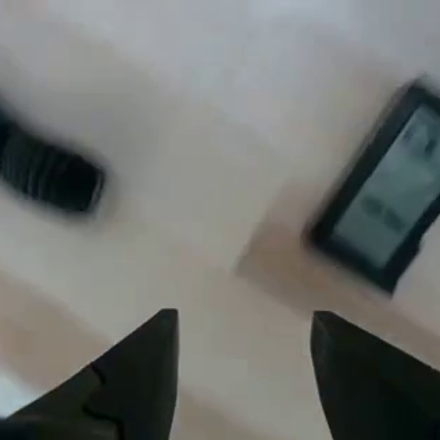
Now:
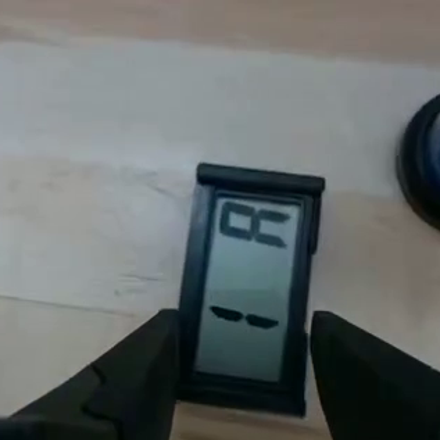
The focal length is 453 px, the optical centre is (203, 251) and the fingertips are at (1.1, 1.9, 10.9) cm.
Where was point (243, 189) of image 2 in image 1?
out of view
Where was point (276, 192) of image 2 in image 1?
out of view
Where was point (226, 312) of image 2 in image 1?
[372, 203]
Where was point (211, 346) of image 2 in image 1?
[349, 224]
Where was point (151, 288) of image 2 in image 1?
[323, 151]
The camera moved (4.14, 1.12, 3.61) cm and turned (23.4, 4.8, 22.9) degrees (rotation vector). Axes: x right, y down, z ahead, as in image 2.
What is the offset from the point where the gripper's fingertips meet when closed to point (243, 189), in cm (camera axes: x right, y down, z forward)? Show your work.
In image 1: out of view, so can't triangulate
Depth ≈ 11.9 cm
Right of the camera = (x - centre x) × depth / focal length = (243 - 203) × 11.9 / 453 = 1.1 cm
Down from the camera = (y - centre y) × depth / focal length = (189 - 251) × 11.9 / 453 = -1.6 cm
Offset = (right, down, depth) - fingertips = (1.1, -1.6, 11.9) - (1.1, 1.9, 10.9) = (0.0, -3.5, 1.0) cm
Between the fingers? no
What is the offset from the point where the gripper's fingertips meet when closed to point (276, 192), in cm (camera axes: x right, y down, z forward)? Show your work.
In image 1: out of view, so can't triangulate
Depth ≈ 11.9 cm
Right of the camera = (x - centre x) × depth / focal length = (276 - 203) × 11.9 / 453 = 1.9 cm
Down from the camera = (y - centre y) × depth / focal length = (192 - 251) × 11.9 / 453 = -1.5 cm
Offset = (right, down, depth) - fingertips = (1.9, -1.5, 11.9) - (1.1, 1.9, 10.9) = (0.8, -3.4, 1.0) cm
Between the fingers? no
